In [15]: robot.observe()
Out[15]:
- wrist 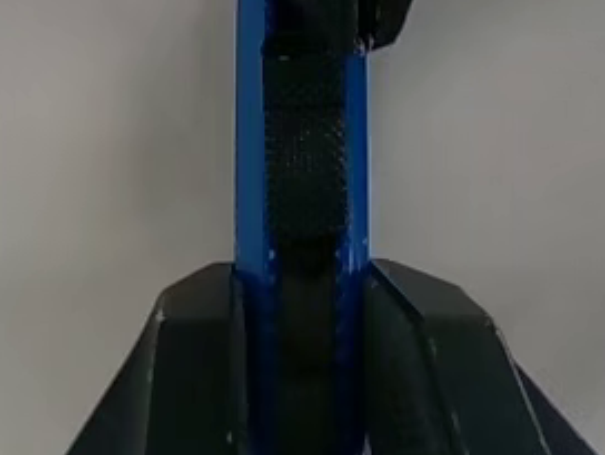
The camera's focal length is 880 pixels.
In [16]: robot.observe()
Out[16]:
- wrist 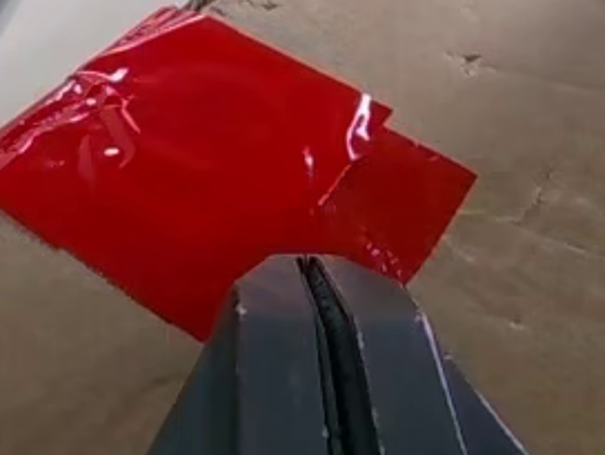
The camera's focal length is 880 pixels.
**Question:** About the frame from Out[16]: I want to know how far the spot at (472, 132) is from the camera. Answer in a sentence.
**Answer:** I'd estimate 0.127 metres.

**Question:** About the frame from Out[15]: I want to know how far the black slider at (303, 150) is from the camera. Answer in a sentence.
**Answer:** The black slider at (303, 150) sits about 0.095 metres away.

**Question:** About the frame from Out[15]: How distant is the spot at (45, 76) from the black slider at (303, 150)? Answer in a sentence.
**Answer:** It's about 0.043 metres.

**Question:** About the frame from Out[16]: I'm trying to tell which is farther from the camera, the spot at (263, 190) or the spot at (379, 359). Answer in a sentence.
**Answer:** The spot at (263, 190) lies farther out.

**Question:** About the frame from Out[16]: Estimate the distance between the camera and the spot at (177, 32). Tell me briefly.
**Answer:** Close to 0.132 metres.

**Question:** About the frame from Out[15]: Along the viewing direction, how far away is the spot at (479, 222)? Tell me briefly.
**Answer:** Somewhere near 0.115 metres.

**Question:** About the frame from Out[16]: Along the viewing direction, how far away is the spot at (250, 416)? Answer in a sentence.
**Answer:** I'd estimate 0.065 metres.

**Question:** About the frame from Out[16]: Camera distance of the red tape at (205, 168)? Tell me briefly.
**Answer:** Approximately 0.115 metres.

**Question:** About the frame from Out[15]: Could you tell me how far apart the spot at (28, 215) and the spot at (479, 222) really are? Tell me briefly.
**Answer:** Just about 0.059 metres.

